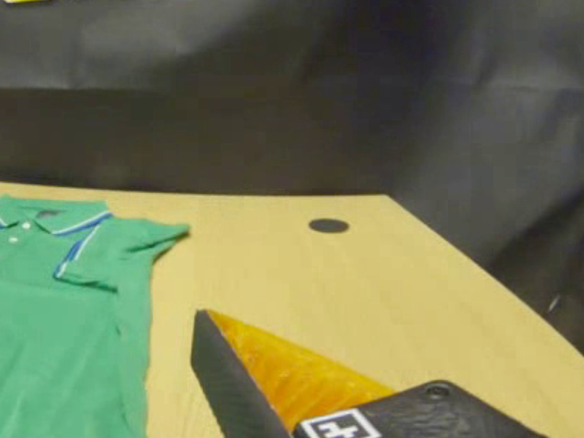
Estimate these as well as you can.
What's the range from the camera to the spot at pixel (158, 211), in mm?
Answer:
Somewhere near 618 millimeters.
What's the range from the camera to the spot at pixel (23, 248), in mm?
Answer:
Somewhere near 442 millimeters.
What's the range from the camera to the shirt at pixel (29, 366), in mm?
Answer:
Somewhere near 285 millimeters.
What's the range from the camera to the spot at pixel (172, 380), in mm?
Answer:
Somewhere near 314 millimeters.
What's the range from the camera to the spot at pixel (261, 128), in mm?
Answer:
Somewhere near 680 millimeters.
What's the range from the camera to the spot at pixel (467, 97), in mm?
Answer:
Somewhere near 684 millimeters.
